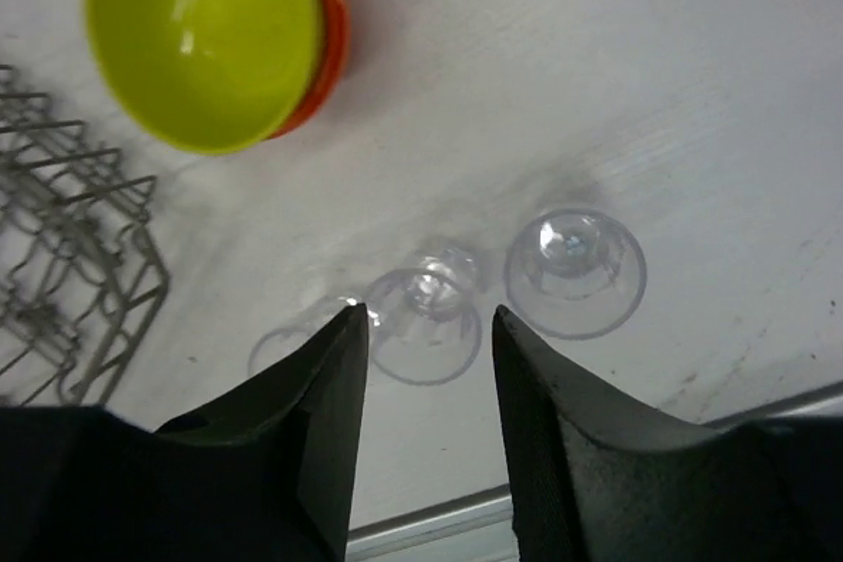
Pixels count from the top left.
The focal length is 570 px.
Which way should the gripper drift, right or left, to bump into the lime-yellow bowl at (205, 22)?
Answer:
Left.
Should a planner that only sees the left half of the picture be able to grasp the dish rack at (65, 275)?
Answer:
Yes.
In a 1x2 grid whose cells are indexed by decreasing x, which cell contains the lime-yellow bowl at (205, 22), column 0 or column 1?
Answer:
Column 1.
